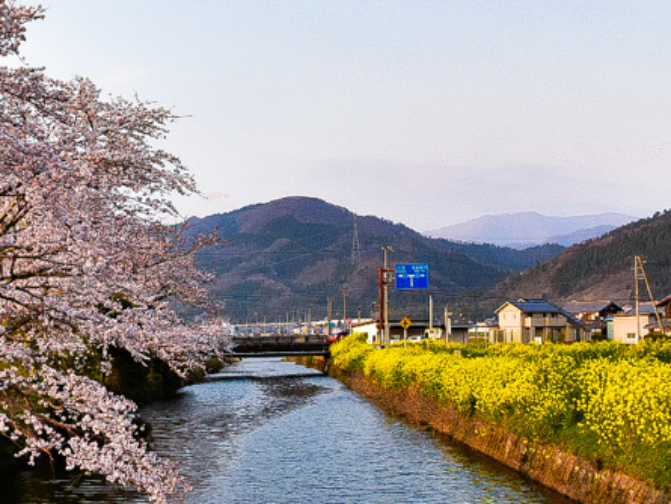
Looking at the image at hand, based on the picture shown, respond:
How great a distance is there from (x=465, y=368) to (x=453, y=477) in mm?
13601

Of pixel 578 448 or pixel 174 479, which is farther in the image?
pixel 578 448

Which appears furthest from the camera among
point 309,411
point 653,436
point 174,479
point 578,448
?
point 309,411

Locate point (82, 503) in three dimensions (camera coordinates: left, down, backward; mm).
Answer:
(6530, 6512, -24504)

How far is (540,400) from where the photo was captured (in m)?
31.5

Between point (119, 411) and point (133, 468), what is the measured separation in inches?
50.0

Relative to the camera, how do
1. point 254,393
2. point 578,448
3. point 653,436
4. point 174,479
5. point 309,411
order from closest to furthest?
point 174,479 < point 653,436 < point 578,448 < point 309,411 < point 254,393

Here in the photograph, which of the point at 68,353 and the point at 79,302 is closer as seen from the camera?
the point at 79,302

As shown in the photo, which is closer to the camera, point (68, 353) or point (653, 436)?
point (653, 436)

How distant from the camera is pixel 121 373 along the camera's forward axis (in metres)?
52.4

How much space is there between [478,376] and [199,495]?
17.0 m

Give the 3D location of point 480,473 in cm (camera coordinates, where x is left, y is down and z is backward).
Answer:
(-430, 677, -3103)

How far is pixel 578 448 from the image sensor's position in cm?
2703

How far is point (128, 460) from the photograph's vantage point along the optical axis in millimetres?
16048

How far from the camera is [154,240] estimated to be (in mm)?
41091

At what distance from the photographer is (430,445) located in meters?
38.2

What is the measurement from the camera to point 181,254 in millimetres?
49933

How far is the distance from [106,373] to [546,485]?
21.9m

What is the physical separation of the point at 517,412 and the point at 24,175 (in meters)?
22.6

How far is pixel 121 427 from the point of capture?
15841 mm

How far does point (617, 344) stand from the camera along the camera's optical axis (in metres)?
62.4

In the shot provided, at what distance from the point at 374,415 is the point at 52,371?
37.0m

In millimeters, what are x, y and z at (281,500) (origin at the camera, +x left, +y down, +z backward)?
(1447, 6444, -25433)
